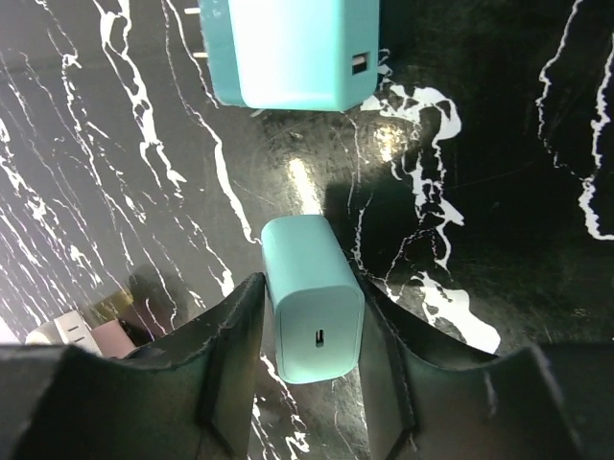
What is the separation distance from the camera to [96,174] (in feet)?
0.77

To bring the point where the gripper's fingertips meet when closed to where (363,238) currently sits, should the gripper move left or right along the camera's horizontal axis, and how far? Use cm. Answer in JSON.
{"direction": "right", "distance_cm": 2.2}

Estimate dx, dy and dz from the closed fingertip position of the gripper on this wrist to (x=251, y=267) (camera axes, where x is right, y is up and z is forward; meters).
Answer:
(-0.028, 0.002, 0.043)

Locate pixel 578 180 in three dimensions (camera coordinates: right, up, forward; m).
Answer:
(0.070, 0.014, 0.096)

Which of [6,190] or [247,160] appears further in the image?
[6,190]

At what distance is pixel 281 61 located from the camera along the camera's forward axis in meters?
0.10

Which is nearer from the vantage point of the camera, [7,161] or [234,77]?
[234,77]

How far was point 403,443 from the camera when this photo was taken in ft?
0.24

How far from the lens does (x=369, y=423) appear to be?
0.11m

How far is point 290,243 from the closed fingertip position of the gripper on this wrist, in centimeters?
2.8

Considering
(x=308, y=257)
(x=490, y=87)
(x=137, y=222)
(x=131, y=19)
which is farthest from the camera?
(x=137, y=222)

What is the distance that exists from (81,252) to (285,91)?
0.29 metres

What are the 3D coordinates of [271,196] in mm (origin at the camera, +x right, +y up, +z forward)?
(-17, 16, 160)

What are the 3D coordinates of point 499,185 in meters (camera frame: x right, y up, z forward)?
(0.054, 0.014, 0.108)

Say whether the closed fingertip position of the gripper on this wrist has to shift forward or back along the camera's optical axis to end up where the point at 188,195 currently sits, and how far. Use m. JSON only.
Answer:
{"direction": "forward", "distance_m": 0.043}

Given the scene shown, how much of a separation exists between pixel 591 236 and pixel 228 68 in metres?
0.11

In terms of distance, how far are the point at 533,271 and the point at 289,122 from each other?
9.5cm

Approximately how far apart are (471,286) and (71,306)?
1.390 ft

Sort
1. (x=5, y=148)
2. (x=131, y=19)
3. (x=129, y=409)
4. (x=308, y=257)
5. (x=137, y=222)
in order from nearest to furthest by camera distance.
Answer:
(x=129, y=409), (x=308, y=257), (x=131, y=19), (x=137, y=222), (x=5, y=148)

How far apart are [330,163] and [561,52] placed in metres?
0.07

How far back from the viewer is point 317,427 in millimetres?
233

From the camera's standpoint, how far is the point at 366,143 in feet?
0.41

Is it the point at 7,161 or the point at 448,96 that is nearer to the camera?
the point at 448,96

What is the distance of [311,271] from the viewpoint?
0.375 ft

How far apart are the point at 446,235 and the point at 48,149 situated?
10.58 inches

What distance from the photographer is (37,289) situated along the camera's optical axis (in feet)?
1.49

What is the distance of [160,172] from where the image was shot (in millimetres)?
197
